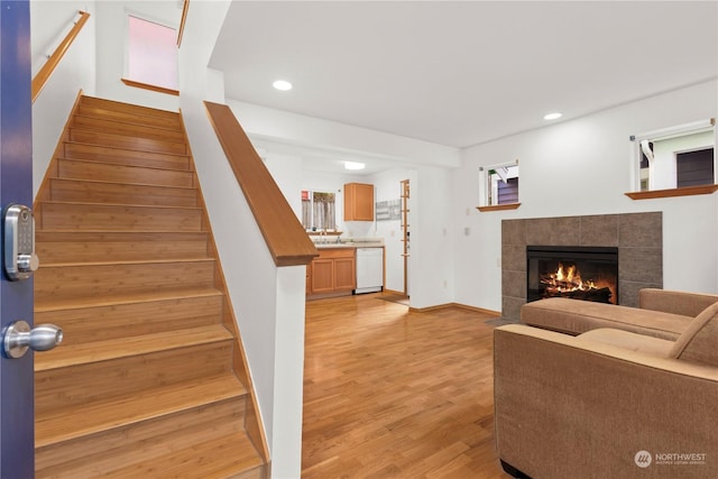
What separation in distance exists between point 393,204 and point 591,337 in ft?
16.3

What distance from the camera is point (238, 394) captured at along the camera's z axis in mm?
1486

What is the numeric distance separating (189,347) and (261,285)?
53cm

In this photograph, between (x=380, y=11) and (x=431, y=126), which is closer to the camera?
(x=380, y=11)

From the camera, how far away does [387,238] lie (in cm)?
684

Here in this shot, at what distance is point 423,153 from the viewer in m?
4.62

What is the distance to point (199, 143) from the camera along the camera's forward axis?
2732mm

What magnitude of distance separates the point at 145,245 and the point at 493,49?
2.63 meters

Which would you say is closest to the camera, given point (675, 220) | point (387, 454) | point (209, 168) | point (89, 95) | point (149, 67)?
point (387, 454)

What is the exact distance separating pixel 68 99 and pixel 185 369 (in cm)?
273

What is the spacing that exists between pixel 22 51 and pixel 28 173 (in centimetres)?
21

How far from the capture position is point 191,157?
3.05 m

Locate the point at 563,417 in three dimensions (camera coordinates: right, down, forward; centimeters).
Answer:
(81, 71, 136)

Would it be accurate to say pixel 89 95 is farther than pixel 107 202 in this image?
Yes

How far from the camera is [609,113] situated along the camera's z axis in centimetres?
350

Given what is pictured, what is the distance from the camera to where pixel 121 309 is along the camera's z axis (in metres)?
1.64

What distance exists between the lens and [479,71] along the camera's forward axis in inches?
105

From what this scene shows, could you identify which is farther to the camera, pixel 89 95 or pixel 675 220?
pixel 89 95

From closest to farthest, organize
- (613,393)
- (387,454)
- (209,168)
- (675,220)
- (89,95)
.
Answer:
(613,393), (387,454), (209,168), (675,220), (89,95)

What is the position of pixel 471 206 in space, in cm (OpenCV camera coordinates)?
(164, -47, 497)

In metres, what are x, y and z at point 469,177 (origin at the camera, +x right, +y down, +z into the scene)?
(1.61, -0.90, 4.98)

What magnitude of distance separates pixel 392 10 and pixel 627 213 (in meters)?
3.06

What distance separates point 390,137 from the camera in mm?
4277
